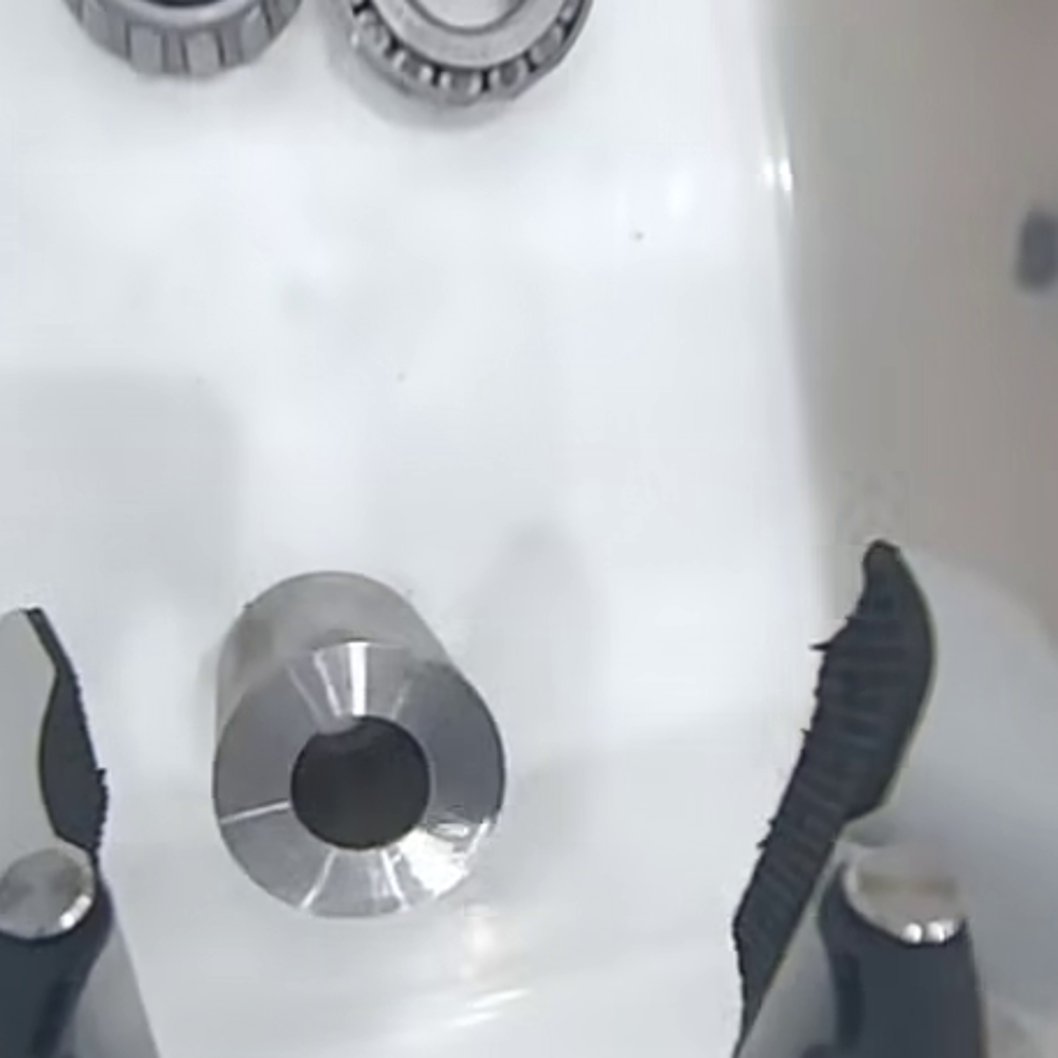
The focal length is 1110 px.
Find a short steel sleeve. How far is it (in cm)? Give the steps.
Location: (358, 780)
Endpoints: (216, 745), (502, 745)
Apparent size = 502 − 216 = 286 px
Real size ≈ 3.6 cm
Distance = focal length × real size ÷ apparent size = 1110 × 3.6 ÷ 286 = 14.0 cm
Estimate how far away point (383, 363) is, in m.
0.179
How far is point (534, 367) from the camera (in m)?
0.182
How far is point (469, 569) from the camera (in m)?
0.188
